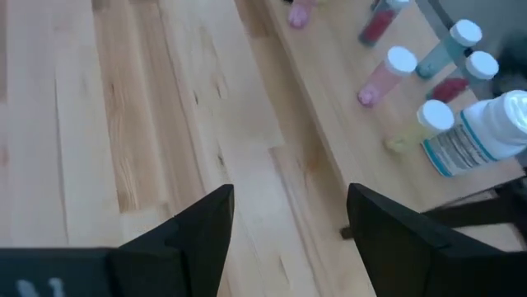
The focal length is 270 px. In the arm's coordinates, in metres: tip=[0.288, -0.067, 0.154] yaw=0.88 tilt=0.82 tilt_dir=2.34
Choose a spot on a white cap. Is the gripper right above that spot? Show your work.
White cap: pixel (401, 61)
Going straight down, the gripper lands at: (258, 244)
Error right in the picture ≈ 0.108 m
Error up in the picture ≈ 0.133 m
Picture right, in the arm's axes = (cos(yaw), sin(yaw)) = (cos(0.88), sin(0.88)) = (0.637, 0.771)
Picture up, in the arm's axes = (-sin(yaw), cos(yaw)) = (-0.771, 0.637)
Move = error right * picture right + error up * picture up = 0.108 * (0.637, 0.771) + 0.133 * (-0.771, 0.637) = (-0.034, 0.168) m
Target = tip + move = (0.288, -0.067) + (-0.034, 0.168) = (0.254, 0.101) m
Length of the move = sqrt((-0.034)^2 + 0.168^2) = 0.171 m
Lined up (within 0.02 m)? 0.171 >= 0.02, so no
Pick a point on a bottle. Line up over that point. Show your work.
Bottle: pixel (486, 139)
Going straight down, the gripper lands at: (258, 244)
Error right in the picture ≈ 0.169 m
Error up in the picture ≈ 0.068 m
Picture right, in the arm's axes = (cos(yaw), sin(yaw)) = (cos(0.88), sin(0.88)) = (0.637, 0.771)
Picture up, in the arm's axes = (-sin(yaw), cos(yaw)) = (-0.771, 0.637)
Move = error right * picture right + error up * picture up = 0.169 * (0.637, 0.771) + 0.068 * (-0.771, 0.637) = (0.055, 0.174) m
Target = tip + move = (0.288, -0.067) + (0.055, 0.174) = (0.343, 0.107) m
Length of the move = sqrt(0.055^2 + 0.174^2) = 0.182 m
Lined up before the move (within 0.02 m)? 0.182 >= 0.02, so no
